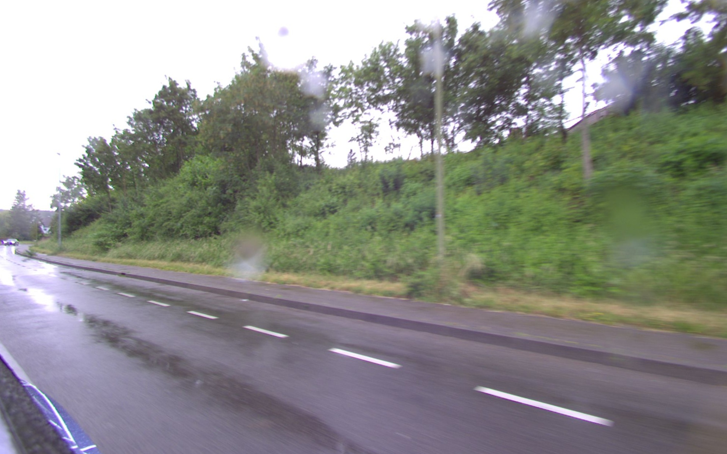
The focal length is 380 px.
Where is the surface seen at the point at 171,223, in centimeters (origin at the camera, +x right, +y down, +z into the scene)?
(-994, -19, 1959)

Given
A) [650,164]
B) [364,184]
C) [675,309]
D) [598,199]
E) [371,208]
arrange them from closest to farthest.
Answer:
[675,309], [598,199], [650,164], [371,208], [364,184]

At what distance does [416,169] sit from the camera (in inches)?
571

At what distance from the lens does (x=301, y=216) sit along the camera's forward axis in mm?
15827

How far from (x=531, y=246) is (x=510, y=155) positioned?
6102 mm

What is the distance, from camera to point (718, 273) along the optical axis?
590 centimetres

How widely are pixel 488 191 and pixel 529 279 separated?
4.36 metres

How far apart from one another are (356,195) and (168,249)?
10046 millimetres

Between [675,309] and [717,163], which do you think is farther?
[717,163]

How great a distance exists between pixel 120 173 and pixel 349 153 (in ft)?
82.2

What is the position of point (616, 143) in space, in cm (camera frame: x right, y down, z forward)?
(712, -228, 1082)

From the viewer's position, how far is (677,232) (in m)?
6.69

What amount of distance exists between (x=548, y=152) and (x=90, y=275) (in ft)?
60.6

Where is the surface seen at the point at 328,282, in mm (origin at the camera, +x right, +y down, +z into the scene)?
(-912, 1396, 9856)

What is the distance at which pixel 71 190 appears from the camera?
170 feet

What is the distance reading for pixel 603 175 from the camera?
8641 mm

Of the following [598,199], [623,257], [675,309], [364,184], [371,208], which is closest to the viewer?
[675,309]

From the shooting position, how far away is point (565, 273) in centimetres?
705

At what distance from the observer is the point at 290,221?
48.8 feet

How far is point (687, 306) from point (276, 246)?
11277 mm

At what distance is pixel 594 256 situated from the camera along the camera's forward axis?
6.95m

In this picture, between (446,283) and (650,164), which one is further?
(650,164)
